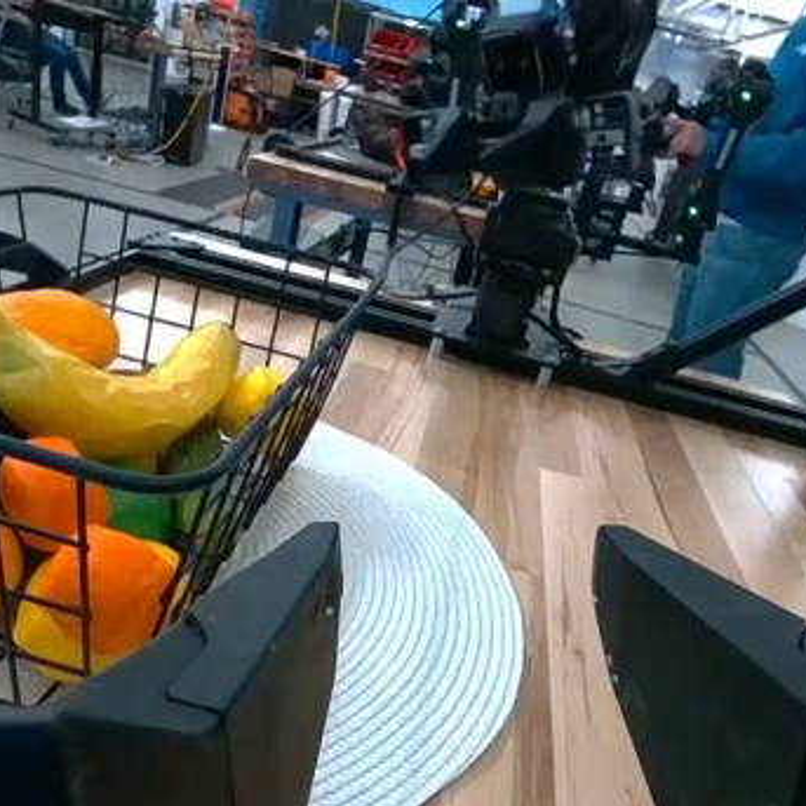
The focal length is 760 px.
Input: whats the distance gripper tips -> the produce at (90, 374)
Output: 0.271 meters
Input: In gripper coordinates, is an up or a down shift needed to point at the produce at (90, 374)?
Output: down
